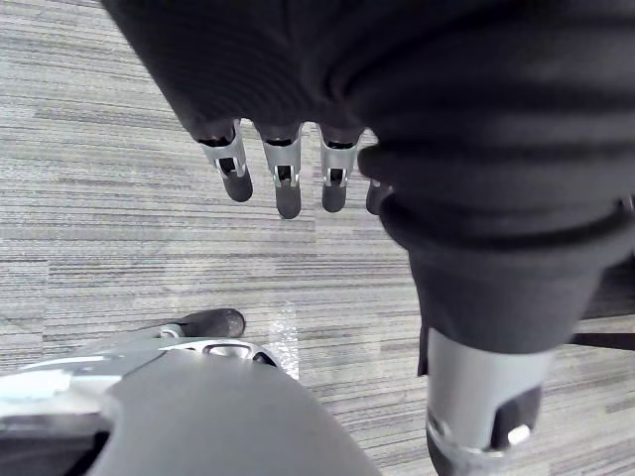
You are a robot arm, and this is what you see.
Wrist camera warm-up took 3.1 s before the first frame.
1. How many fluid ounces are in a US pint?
There are 16 US fluid ounces in a US pint.
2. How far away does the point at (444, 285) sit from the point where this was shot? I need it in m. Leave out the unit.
0.074
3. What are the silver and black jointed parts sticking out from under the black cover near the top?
They look like the fingers of a robotic hand.
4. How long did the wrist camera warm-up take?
3.1 s
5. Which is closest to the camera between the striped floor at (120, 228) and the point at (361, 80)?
point at (361, 80)
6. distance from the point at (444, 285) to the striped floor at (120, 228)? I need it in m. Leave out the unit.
0.601
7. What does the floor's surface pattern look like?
It has fine, streaky grey and off-white lines running mostly sideways across the view.
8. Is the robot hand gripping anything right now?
No, the fingers are open and nothing is visibly held.
